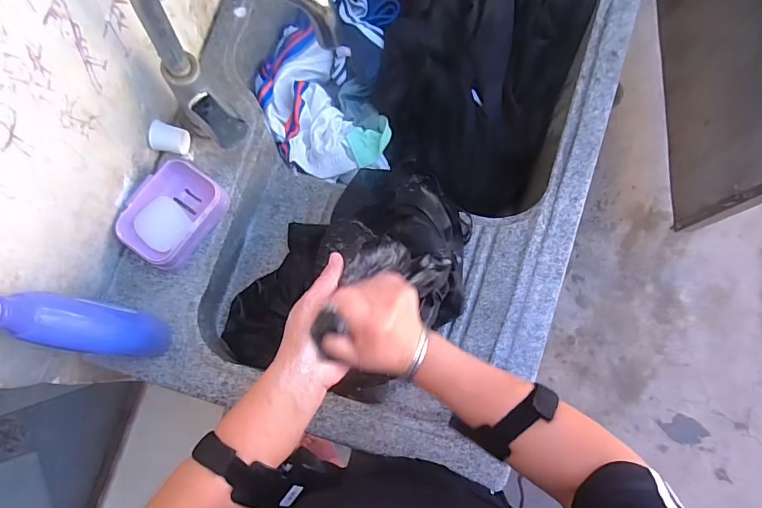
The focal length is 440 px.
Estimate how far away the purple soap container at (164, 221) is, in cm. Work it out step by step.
Endpoints: (202, 171), (134, 253)
Real size ≈ 13.3 cm
Apparent size = √((202 - 134)² + (253 - 171)²) = 107 px
Distance = focal length · real size / apparent size = 440 · 13.3 / 107 = 54.7 cm
